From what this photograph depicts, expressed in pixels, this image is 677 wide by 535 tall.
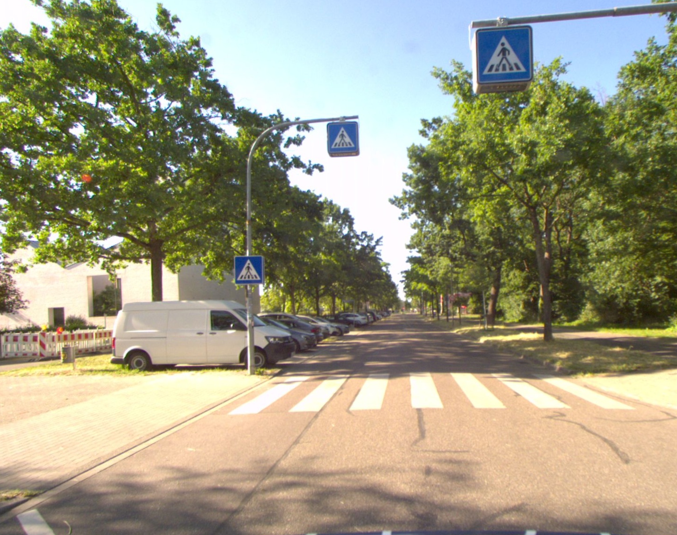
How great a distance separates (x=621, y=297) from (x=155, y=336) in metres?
25.0

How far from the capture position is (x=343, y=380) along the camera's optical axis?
34.6 ft

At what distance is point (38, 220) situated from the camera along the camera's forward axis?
1376 cm

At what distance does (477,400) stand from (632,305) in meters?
21.9

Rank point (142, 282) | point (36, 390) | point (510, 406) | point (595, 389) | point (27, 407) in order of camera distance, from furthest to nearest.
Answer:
point (142, 282) > point (36, 390) > point (27, 407) > point (595, 389) > point (510, 406)

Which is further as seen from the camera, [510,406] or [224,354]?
[224,354]

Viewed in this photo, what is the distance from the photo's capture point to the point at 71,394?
10266 millimetres

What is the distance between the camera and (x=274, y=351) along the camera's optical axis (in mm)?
11919

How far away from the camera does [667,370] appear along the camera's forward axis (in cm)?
924

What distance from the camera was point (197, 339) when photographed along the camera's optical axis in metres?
12.6

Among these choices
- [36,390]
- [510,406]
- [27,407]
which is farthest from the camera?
[36,390]

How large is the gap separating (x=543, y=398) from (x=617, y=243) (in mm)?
20254

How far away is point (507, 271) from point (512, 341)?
21.6 m

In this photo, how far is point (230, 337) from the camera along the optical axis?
12508 millimetres

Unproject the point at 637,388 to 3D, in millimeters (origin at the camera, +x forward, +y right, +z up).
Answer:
(7949, 6219, -2483)

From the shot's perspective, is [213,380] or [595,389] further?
[213,380]

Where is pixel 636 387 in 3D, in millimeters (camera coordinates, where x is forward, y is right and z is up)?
(8019, 6254, -2469)

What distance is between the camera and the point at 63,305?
49.0 meters

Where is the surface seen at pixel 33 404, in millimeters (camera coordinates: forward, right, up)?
(9273, -6175, -2854)

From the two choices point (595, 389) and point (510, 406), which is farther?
point (595, 389)

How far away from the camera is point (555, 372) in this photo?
10.7 metres

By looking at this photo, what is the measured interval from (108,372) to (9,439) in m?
7.15

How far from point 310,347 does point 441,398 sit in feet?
34.1
